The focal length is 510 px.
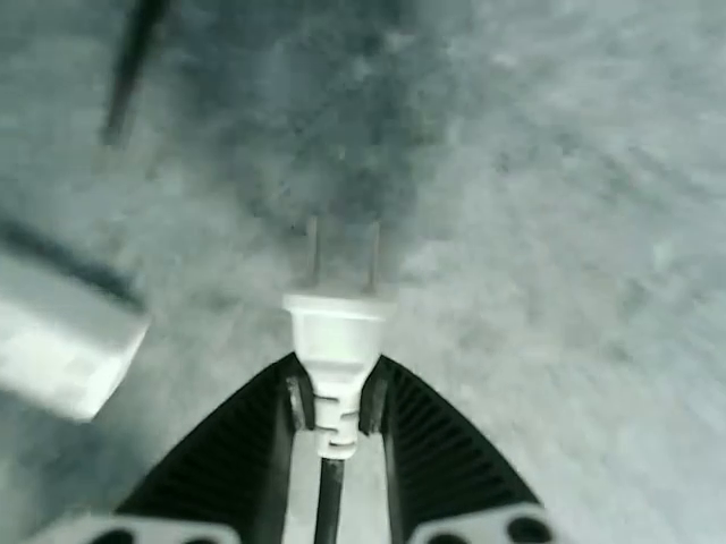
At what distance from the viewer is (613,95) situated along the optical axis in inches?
4.65

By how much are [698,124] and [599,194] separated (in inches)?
1.02

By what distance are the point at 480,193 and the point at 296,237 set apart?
51 millimetres

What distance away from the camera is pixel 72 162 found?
0.14m

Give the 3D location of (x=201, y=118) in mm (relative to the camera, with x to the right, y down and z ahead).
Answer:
(-43, -38, 127)

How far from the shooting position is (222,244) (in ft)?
0.47

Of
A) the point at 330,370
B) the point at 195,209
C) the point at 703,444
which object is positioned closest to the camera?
the point at 330,370

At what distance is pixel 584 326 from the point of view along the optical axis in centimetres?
14.8

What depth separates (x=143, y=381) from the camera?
0.17 metres

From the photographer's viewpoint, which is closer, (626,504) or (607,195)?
(607,195)

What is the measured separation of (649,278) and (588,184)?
34 mm

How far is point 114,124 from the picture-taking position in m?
0.13

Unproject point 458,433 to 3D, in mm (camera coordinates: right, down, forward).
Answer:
(16, 31, 98)

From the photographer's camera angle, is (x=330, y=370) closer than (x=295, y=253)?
Yes

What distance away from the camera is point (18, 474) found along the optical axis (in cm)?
20.2

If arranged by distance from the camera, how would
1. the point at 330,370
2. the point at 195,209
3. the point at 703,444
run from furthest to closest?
the point at 703,444
the point at 195,209
the point at 330,370

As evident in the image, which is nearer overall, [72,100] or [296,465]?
[72,100]

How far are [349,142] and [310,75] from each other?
0.058 feet

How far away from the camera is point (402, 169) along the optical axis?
0.423 feet

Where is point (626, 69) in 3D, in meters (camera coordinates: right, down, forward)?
(0.056, -0.046, 0.115)

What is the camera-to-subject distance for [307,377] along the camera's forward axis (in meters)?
0.12

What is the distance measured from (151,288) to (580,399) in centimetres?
13.6

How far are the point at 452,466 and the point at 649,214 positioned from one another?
0.08 metres
